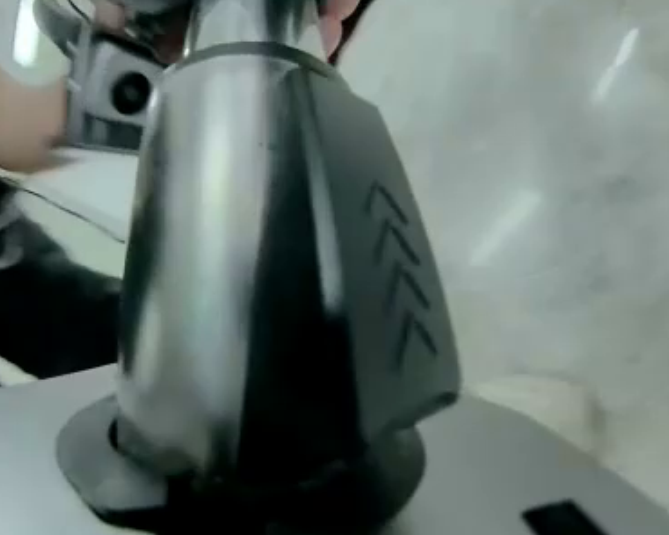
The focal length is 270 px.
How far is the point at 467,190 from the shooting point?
49.1 centimetres

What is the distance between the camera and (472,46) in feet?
1.740

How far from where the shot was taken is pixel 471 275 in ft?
1.456

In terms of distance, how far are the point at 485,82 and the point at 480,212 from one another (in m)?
0.291

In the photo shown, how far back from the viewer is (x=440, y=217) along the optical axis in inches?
21.00

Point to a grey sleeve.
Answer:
[386,272]

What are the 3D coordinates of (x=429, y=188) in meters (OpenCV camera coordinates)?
(0.206, -0.158, 0.579)

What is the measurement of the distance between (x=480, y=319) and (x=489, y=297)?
0.108 ft

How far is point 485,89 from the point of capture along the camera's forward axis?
0.487m

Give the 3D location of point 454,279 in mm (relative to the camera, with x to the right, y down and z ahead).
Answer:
(199, 23, 470)

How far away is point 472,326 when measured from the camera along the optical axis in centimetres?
41.5

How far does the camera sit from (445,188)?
1.768ft

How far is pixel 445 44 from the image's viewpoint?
0.611 meters

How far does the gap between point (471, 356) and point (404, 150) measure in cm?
51.0
